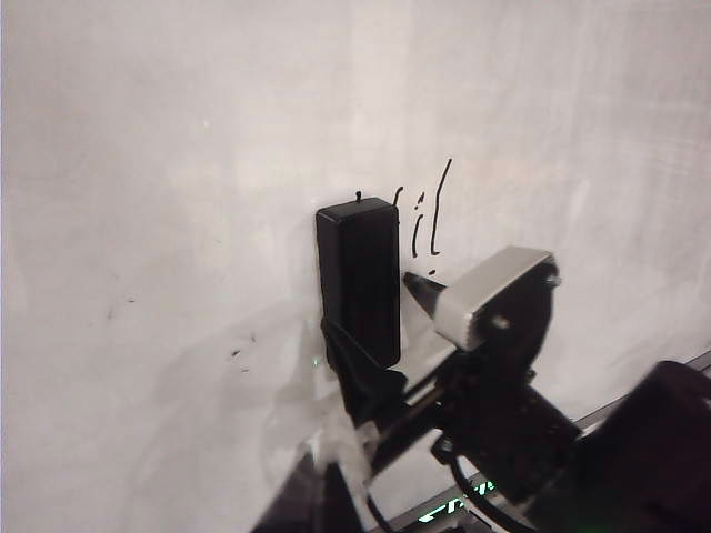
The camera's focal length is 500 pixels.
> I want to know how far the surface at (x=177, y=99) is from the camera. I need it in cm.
26.1 cm
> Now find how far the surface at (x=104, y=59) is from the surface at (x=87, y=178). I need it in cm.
5.7 cm
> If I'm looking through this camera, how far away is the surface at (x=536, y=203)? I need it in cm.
43.9 cm
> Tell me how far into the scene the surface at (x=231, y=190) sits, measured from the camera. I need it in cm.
29.2 cm
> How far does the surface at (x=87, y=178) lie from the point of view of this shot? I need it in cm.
25.0 cm
